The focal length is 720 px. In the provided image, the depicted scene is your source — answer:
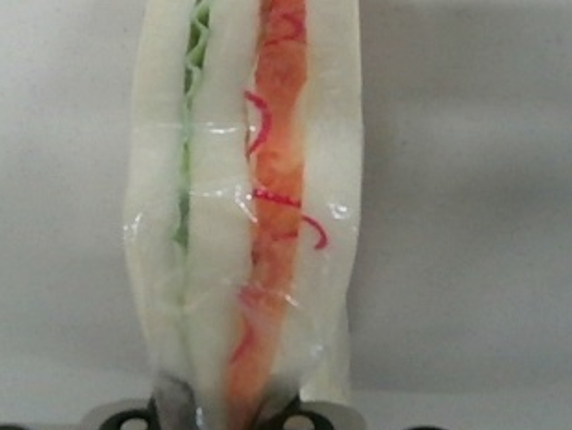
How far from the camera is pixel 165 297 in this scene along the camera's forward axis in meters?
0.141

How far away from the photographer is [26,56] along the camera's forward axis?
0.204 metres

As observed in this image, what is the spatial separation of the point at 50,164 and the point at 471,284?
13.6cm

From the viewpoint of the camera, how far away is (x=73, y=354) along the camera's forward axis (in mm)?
249

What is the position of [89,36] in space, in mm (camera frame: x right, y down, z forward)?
(-56, -51, 200)

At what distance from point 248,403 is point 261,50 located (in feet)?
0.239

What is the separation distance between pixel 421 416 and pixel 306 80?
0.147 metres

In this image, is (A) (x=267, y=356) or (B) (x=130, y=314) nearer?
(A) (x=267, y=356)

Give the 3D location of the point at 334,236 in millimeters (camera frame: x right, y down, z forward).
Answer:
(10, 4, 144)

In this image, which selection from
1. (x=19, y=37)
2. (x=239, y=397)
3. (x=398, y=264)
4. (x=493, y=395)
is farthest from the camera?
(x=493, y=395)

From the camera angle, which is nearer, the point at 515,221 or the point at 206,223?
the point at 206,223

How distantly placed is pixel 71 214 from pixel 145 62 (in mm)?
85

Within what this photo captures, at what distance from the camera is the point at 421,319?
0.776ft

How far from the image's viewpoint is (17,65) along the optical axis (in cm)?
20.5

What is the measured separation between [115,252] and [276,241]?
0.103 metres

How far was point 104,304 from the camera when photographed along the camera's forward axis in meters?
0.240

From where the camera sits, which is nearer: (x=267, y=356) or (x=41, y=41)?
(x=267, y=356)

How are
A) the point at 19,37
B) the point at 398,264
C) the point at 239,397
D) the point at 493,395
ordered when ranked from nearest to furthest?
the point at 239,397 → the point at 19,37 → the point at 398,264 → the point at 493,395

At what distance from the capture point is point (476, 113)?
0.205 m

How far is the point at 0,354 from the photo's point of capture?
0.823 ft

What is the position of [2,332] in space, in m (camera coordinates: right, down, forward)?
(-0.095, 0.039, 0.247)

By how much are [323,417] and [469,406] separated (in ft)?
0.466

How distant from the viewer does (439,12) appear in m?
0.193
